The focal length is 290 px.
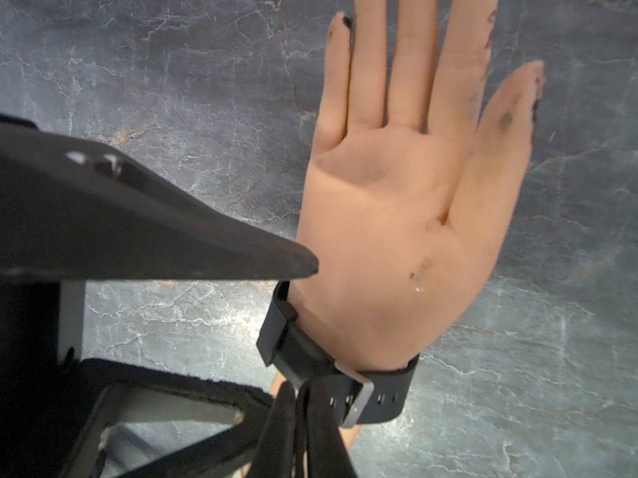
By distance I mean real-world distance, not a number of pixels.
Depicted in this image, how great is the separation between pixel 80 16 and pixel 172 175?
0.153m

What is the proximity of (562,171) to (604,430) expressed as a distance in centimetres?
11.2

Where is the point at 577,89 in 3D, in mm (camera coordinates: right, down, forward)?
(113, -62, 136)

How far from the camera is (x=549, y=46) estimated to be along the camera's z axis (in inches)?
5.39

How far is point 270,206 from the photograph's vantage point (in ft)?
0.599

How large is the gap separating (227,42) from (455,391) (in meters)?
0.235

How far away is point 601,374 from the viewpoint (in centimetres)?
14.2

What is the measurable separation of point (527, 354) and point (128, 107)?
0.294 metres

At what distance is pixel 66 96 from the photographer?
229 millimetres

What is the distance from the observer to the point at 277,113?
0.578 feet

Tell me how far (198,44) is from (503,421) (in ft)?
0.901

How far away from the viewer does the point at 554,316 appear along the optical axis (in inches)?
5.71

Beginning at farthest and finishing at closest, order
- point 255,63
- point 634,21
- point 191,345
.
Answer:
1. point 191,345
2. point 255,63
3. point 634,21

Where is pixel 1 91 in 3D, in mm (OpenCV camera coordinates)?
(-308, -133, 255)

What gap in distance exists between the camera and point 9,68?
249 millimetres

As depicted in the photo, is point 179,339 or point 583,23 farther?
point 179,339

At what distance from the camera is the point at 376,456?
17.6cm

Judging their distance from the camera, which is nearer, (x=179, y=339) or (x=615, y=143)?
(x=615, y=143)

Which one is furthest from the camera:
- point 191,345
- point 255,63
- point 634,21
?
point 191,345

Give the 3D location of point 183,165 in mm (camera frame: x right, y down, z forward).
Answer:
(-97, -49, 199)

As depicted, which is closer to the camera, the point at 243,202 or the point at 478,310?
the point at 478,310

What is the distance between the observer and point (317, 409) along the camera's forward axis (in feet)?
0.243

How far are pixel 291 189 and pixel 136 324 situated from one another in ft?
0.554
